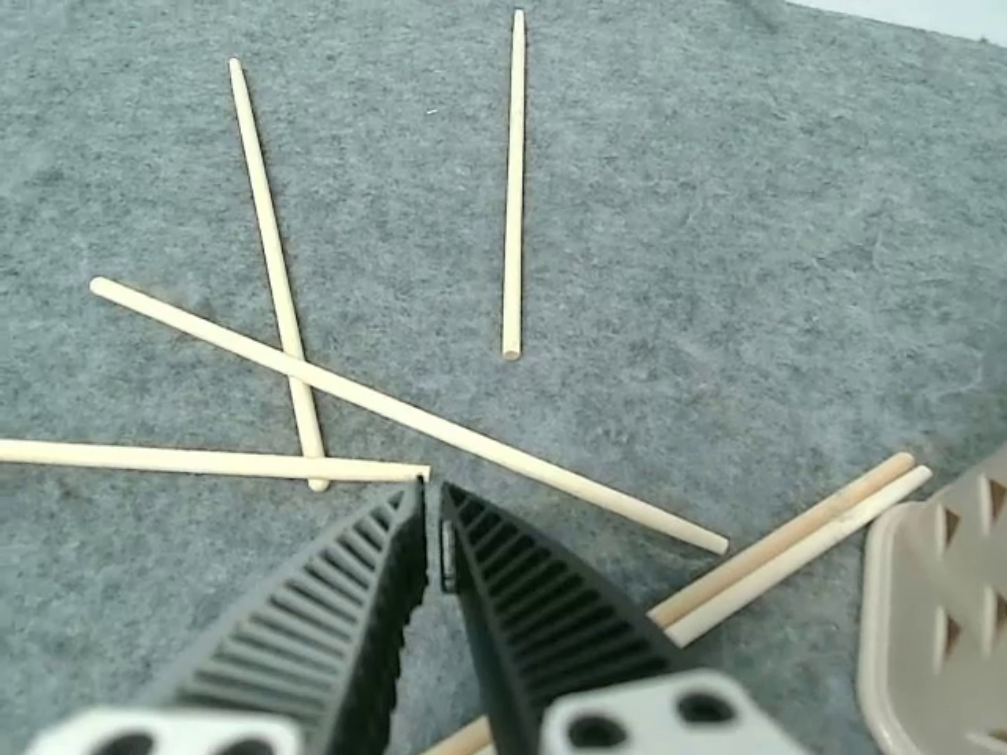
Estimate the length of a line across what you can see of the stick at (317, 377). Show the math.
Actual size ~ 20.1 cm
Opposite edges: (91, 283), (726, 547)
Size in pixels = sqrt((726 - 91)**2 + (547 - 283)**2) = 688 px
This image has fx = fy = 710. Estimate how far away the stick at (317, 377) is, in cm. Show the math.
Distance = focal length * actual size / size in pixels = 710 * 20.1 / 688 = 20.7 cm
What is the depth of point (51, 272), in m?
0.22
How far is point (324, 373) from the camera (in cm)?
20.6
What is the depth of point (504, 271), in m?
0.24
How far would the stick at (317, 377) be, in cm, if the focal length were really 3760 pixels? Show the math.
Distance = focal length * actual size / size in pixels = 3760 * 20.1 / 688 = 109.8 cm
